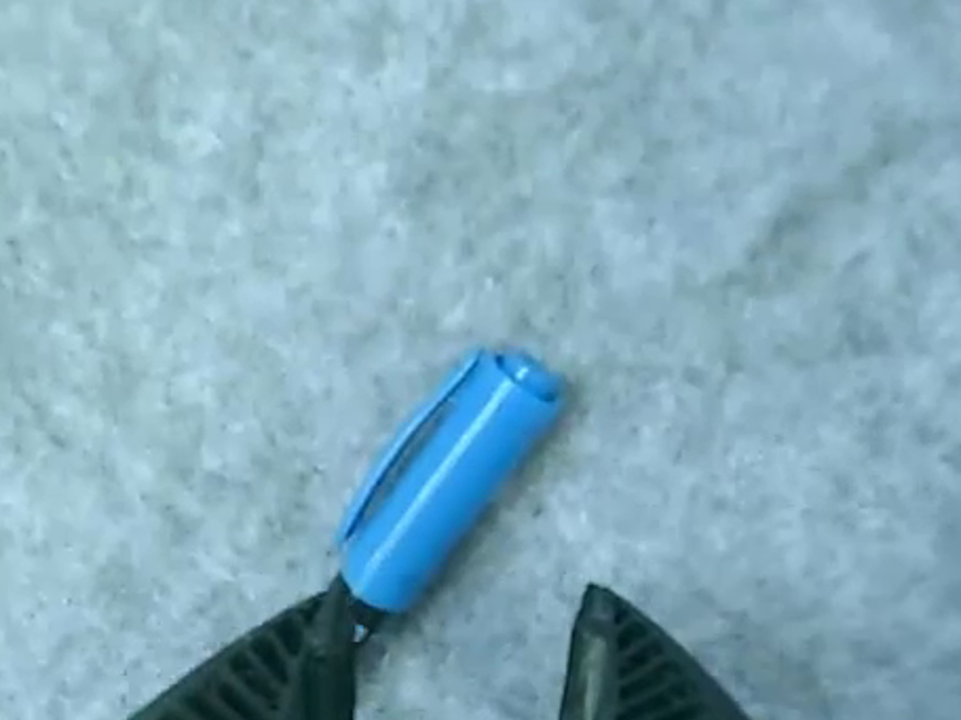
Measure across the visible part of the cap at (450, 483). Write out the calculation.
True span ≈ 1.6 cm
Edges: (394, 440), (484, 510)
Apparent span = sqrt((484 - 394)^2 + (510 - 440)^2) = 114 px
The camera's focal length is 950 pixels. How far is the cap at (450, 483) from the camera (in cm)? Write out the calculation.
Depth = focal length * true span / apparent span = 950 * 1.6 / 114 = 13.3 cm
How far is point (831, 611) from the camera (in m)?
0.138
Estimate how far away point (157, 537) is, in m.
0.151
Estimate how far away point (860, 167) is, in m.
0.119
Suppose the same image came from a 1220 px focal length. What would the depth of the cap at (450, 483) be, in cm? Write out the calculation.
Depth = focal length * true span / apparent span = 1220 * 1.6 / 114 = 17.1 cm
